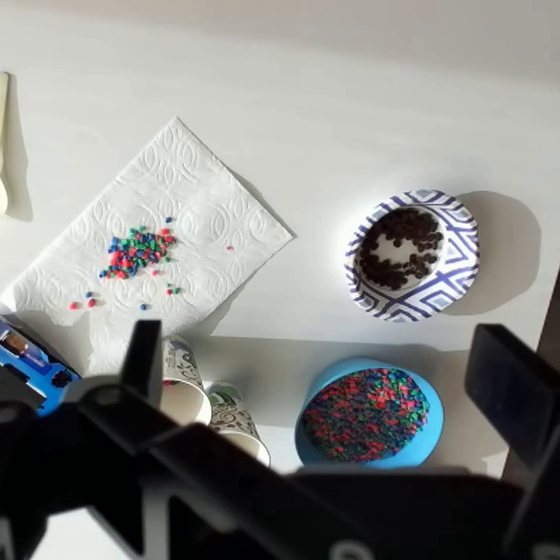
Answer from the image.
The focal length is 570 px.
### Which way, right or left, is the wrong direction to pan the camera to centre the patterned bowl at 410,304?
left

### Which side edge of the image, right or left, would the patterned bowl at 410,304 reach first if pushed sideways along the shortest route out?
right

